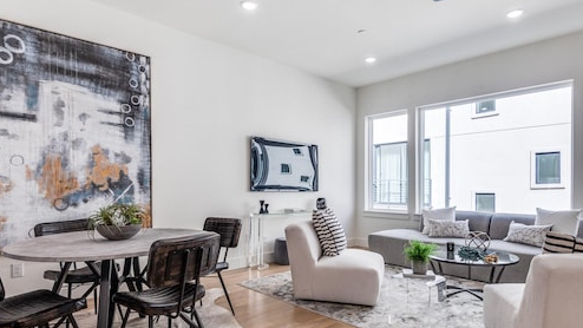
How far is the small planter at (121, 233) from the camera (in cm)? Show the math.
Endpoints: (95, 229), (140, 229)
Physical size ≈ 31.0 cm
Apparent size = 140 - 95 = 45 px
Focal length ≈ 340 px
Distance from the camera = focal length · physical size / apparent size = 340 · 31.0 / 45 = 234.2 cm
